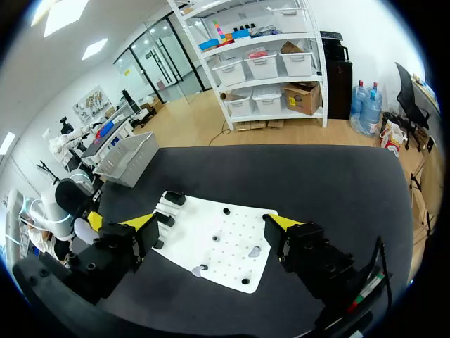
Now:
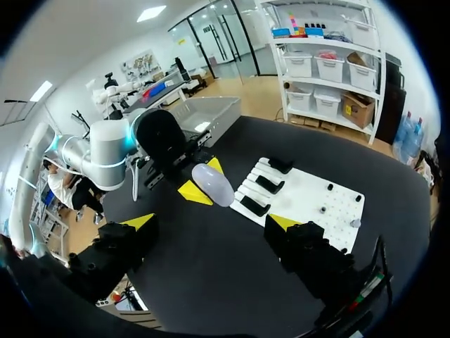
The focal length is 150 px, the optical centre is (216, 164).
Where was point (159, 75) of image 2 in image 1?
[111, 111]
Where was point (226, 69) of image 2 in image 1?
[173, 91]
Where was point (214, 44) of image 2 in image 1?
[157, 69]
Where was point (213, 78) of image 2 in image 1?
[161, 103]
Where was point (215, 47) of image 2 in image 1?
[159, 72]
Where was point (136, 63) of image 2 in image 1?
[87, 102]
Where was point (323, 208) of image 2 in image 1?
[216, 237]
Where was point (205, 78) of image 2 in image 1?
[154, 105]
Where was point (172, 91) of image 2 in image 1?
[118, 128]
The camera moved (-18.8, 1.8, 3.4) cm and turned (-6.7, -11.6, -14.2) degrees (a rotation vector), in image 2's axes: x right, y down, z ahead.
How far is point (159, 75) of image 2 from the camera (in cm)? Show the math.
In image 1: (111, 111)
Lens distortion: too large to triangulate
Depth ≈ 381.6 cm
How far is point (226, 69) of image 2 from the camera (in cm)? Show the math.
In image 1: (173, 91)
Lens distortion: too large to triangulate
Depth ≈ 366.0 cm
